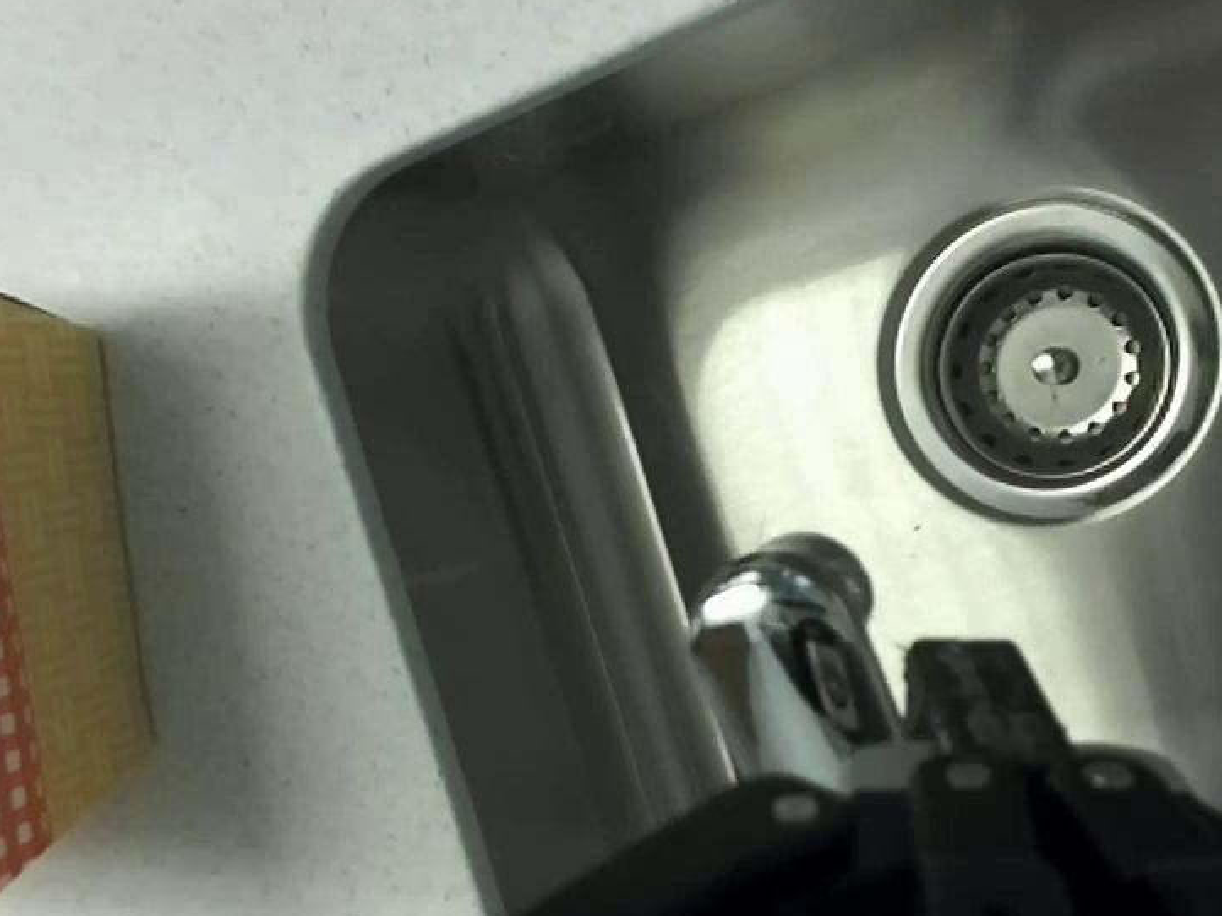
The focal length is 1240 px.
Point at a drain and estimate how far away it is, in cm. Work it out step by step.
Position in the image: (1052, 364)
Edges: (886, 356), (1221, 356)
Size in pixels = 1221 - 886 = 335 px
True size ≈ 11.9 cm
Distance = focal length × true size / size in pixels = 1240 × 11.9 / 335 = 44.0 cm
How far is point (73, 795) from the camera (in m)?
0.376
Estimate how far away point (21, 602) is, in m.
0.358
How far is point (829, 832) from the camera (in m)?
0.117
